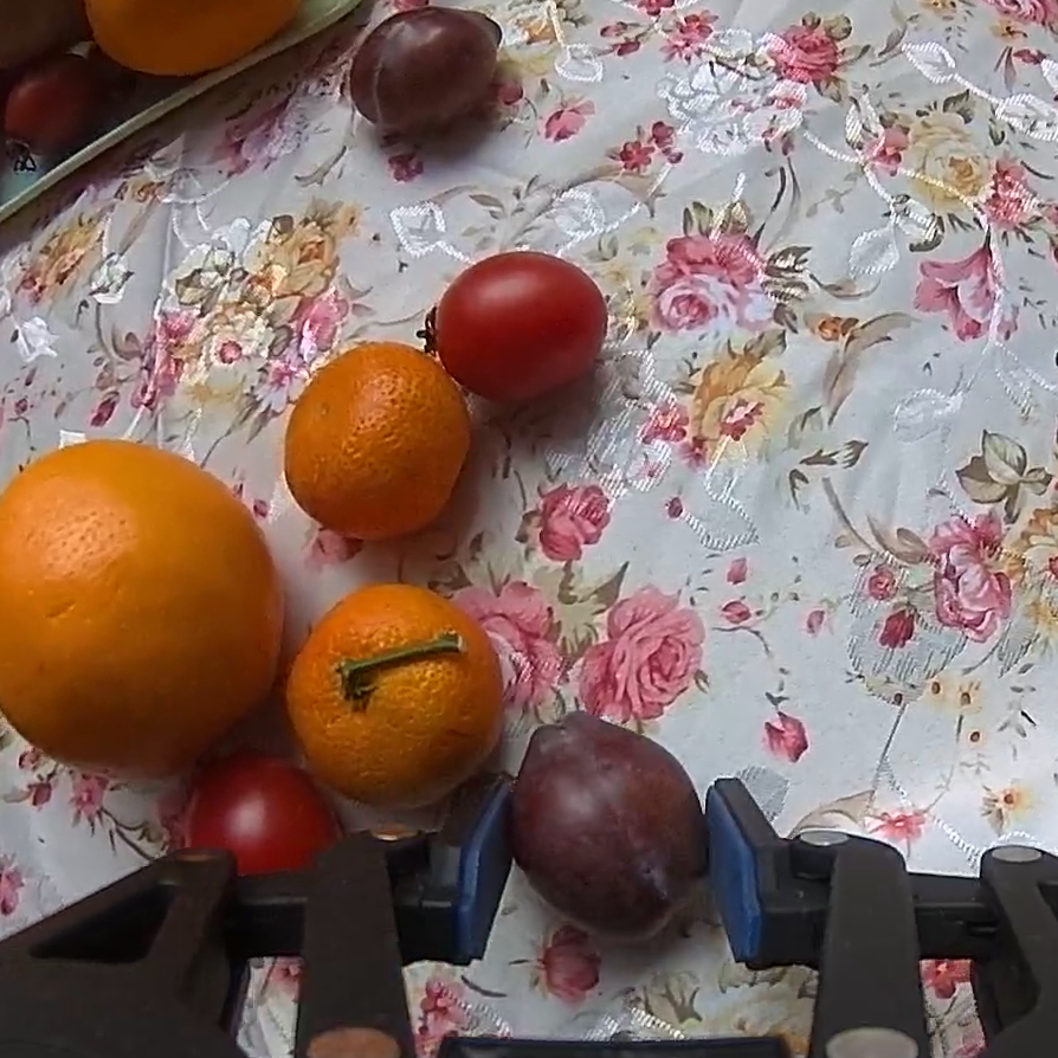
Q: If the kiwi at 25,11 were turned to face toward the red tomato at 524,321, which way would it face in the image, left or right? Answer in JSON.
A: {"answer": "right"}
Q: To set a block down between the red tomato at 524,321 and the kiwi in the image, which side of the red tomato at 524,321 should it go on, right or left? Answer in JSON.
A: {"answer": "left"}
Q: If I push the large orange at 123,582 from its left side, will it move toward the centre or away from the centre of the photo? Answer in JSON.
A: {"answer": "toward the centre"}
